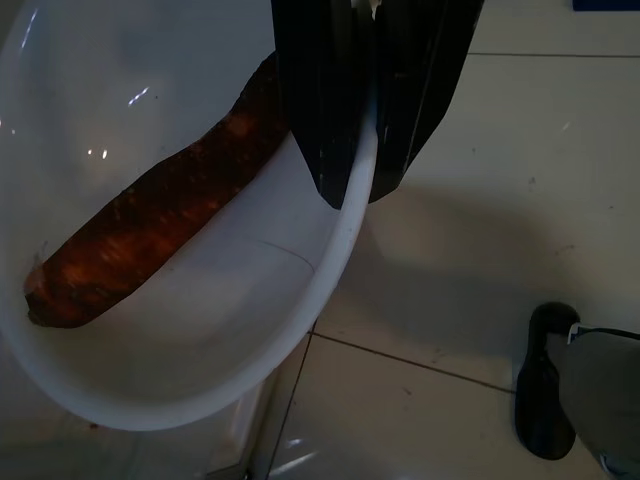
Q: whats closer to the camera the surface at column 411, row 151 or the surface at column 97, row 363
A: The nearer to the camera, of the surface at column 411, row 151 and the surface at column 97, row 363, is the surface at column 411, row 151.
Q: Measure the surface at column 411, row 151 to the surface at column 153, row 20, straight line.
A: A string stretched from the surface at column 411, row 151 to the surface at column 153, row 20 would measure 12.3 cm.
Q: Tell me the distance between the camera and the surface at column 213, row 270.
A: Seen from the camera, the surface at column 213, row 270 lies at a depth of 12.7 cm.
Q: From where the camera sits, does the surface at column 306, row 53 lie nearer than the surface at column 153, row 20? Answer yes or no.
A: Yes
